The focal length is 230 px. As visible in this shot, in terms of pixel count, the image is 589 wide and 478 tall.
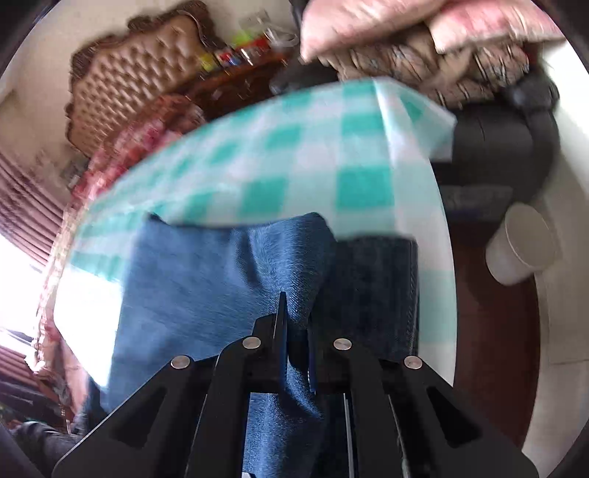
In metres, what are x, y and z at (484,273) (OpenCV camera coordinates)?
(0.712, 0.115, 0.636)

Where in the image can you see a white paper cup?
(522, 246)

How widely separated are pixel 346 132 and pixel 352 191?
0.344ft

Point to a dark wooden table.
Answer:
(489,331)

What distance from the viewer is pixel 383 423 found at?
0.137 feet

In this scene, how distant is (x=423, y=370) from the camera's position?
0.197 feet

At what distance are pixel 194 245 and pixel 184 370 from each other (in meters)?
0.183

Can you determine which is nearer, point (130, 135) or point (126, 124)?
point (130, 135)

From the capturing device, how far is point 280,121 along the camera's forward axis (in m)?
0.337

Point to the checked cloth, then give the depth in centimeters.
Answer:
[294,161], 27.0 centimeters

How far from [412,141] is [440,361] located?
225 mm

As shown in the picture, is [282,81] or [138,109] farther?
[138,109]

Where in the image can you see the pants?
(220, 268)

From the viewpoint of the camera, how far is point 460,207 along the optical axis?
0.611 meters

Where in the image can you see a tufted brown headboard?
[133,81]

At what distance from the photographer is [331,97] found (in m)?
0.324

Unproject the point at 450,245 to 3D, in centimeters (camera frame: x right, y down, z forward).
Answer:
(13.2, 0.1, 16.2)

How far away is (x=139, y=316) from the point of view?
219 mm

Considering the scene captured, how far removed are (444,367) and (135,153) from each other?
4.328ft

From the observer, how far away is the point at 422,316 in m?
0.140

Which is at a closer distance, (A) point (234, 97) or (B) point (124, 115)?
(A) point (234, 97)

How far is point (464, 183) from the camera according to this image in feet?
1.682
